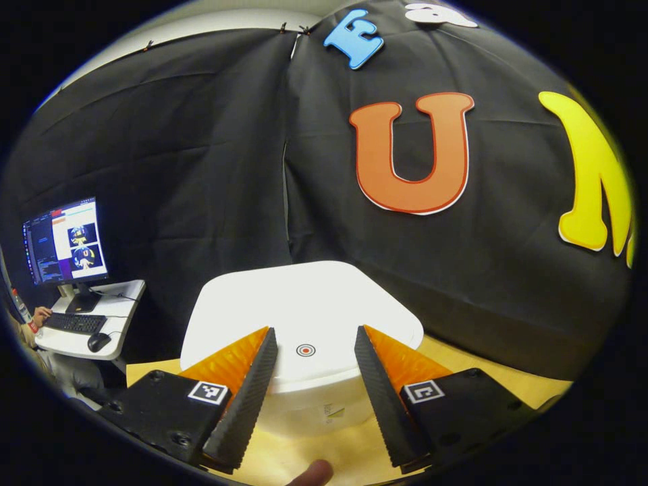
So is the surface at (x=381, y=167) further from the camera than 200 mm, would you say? Yes.
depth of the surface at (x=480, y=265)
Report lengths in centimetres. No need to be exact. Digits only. 30
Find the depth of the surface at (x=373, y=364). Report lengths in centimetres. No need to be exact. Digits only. 10
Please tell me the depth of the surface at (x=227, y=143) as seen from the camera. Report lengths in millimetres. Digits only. 614
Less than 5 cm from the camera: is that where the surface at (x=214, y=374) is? No.
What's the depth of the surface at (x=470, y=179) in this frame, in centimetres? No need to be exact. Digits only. 29
